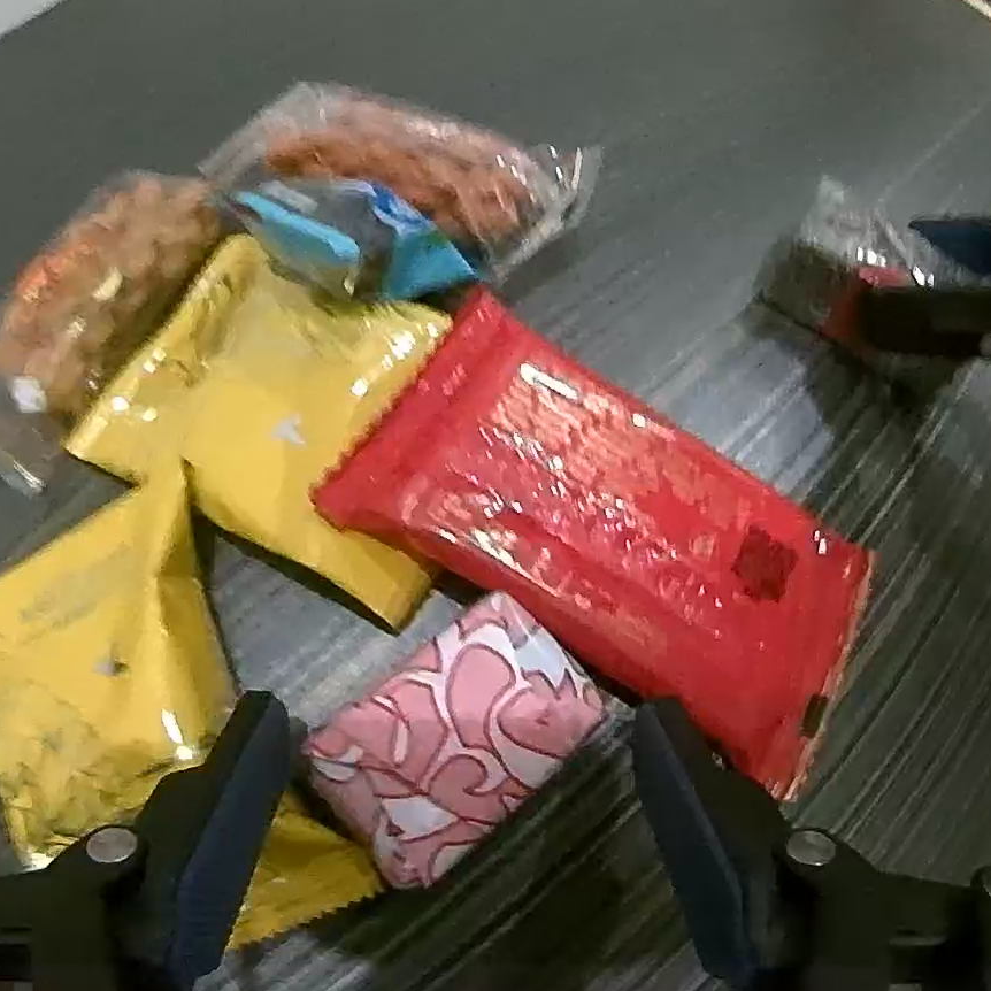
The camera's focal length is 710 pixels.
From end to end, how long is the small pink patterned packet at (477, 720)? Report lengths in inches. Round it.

2 inches

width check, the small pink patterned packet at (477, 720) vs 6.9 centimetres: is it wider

No

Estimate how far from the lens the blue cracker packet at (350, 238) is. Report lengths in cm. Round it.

13 centimetres

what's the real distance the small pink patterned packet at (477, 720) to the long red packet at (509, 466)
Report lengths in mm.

48 millimetres

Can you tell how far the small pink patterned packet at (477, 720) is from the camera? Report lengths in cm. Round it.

11 centimetres

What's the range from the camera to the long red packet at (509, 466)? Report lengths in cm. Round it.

13 centimetres

